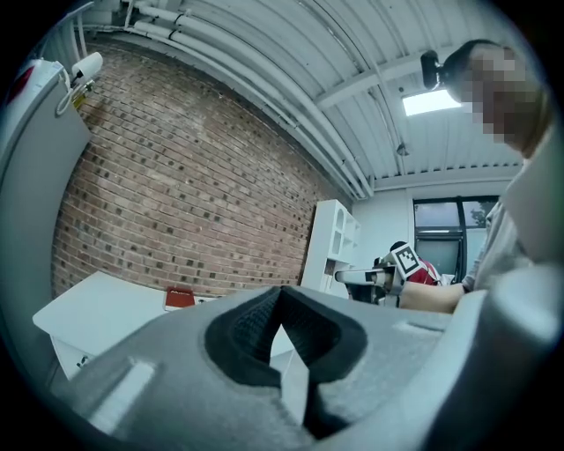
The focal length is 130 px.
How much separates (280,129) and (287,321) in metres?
1.667

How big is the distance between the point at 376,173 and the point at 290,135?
70.30 inches

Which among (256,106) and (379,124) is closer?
(256,106)

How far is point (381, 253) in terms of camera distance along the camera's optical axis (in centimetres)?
186.4

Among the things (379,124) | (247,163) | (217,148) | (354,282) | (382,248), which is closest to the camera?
(354,282)

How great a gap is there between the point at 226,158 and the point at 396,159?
2397 millimetres

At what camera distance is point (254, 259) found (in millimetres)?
1111

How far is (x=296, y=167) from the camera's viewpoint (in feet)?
4.785

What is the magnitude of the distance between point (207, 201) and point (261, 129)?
88.8 cm

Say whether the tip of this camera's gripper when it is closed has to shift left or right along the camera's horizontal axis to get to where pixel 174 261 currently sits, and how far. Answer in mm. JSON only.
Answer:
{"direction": "left", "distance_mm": 716}

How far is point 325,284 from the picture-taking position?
1.803 m

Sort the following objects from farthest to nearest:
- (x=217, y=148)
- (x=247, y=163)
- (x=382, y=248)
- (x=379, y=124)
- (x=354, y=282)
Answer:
(x=382, y=248) > (x=379, y=124) > (x=247, y=163) > (x=217, y=148) > (x=354, y=282)

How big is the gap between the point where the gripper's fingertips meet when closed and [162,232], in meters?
0.950

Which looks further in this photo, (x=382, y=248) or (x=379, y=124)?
(x=382, y=248)

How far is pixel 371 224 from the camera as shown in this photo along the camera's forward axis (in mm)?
2118

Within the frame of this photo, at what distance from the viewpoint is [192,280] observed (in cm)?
78.5

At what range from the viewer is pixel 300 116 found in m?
1.111

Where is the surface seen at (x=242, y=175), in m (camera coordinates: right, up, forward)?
(-0.326, 0.403, 1.039)

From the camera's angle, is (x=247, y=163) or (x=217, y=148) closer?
(x=217, y=148)

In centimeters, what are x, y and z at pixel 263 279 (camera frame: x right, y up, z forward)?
(-17.0, -51.5, 117.3)

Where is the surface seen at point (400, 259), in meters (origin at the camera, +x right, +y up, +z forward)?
(0.260, -0.078, 0.231)

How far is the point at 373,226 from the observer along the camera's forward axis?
2.084m

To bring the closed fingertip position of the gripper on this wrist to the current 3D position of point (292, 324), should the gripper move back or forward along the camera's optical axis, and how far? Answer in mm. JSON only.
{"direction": "back", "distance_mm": 18}

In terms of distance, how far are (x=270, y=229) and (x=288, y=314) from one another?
1137mm

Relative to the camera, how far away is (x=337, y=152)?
5.300 ft

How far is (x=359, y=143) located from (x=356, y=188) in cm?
73.3

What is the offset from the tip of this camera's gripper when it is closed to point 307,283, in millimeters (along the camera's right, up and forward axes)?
(267, -579, 1231)
